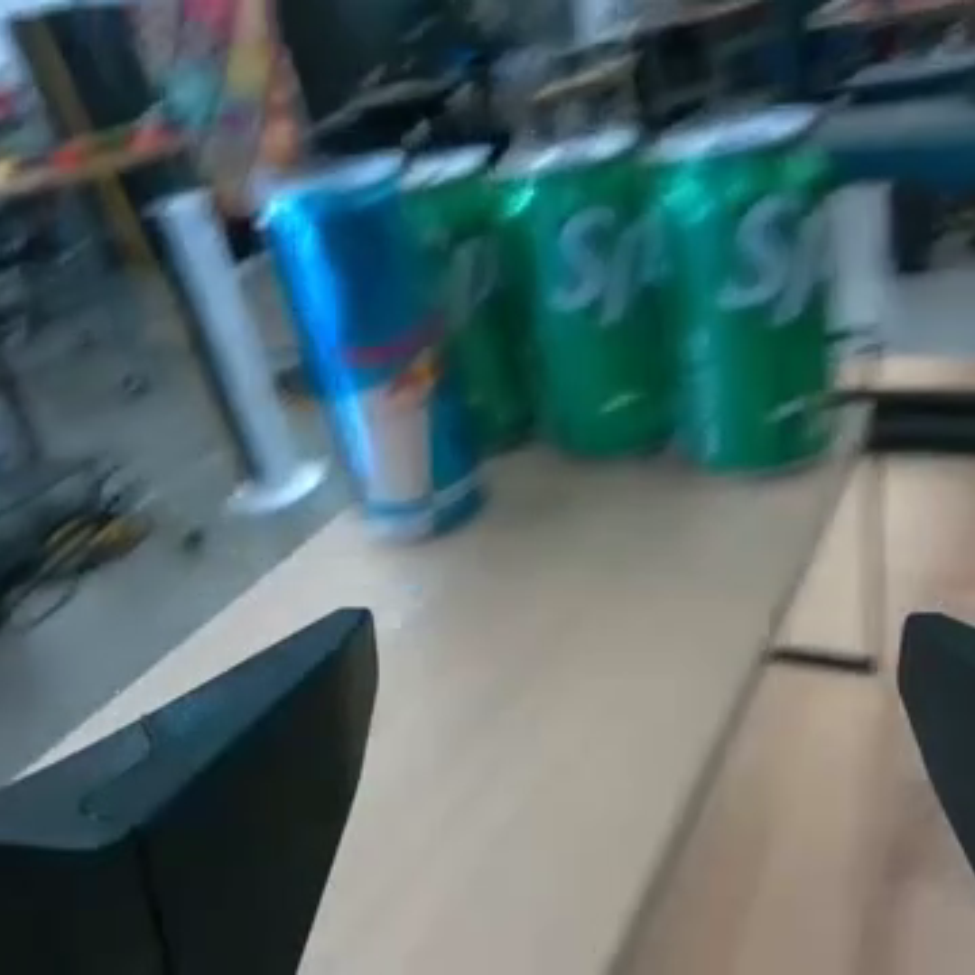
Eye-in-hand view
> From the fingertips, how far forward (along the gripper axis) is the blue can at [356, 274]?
For the fingertips to be even with the blue can at [356, 274], the arm must advance 20 cm.
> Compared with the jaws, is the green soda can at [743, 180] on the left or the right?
To reach the green soda can at [743, 180], the hand has to go right.
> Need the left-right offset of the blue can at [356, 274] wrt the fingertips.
To line the gripper up with the blue can at [356, 274], it needs to move 8 cm left.
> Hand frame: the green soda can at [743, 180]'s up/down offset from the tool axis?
The up/down offset of the green soda can at [743, 180] from the tool axis, in the tool frame, is 5 cm up.
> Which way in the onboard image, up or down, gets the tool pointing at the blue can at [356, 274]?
Per the wrist feed, pointing the jaws at the blue can at [356, 274] needs a move up.
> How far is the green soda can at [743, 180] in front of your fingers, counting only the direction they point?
Along the tool axis, the green soda can at [743, 180] sits beyond the tool tip by 20 cm.
